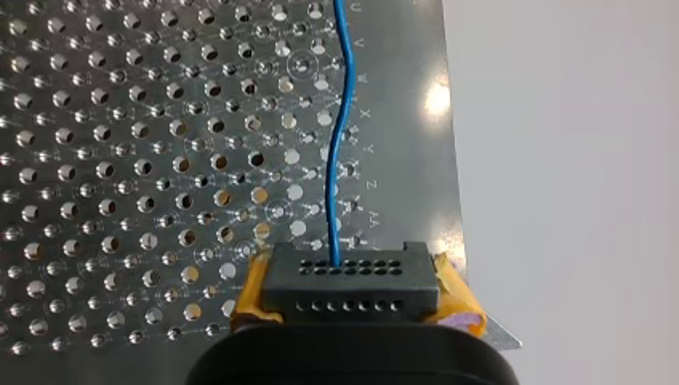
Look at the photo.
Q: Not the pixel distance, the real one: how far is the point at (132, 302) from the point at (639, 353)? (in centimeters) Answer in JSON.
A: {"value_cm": 29.6}
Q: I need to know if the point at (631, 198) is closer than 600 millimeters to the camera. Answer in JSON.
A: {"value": true}
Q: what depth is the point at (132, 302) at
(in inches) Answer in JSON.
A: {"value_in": 10.2}
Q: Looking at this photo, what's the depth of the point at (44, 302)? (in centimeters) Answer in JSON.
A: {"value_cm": 25.6}
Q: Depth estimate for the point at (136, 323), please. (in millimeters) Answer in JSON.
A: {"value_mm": 258}
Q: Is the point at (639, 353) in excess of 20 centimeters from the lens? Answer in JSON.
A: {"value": true}
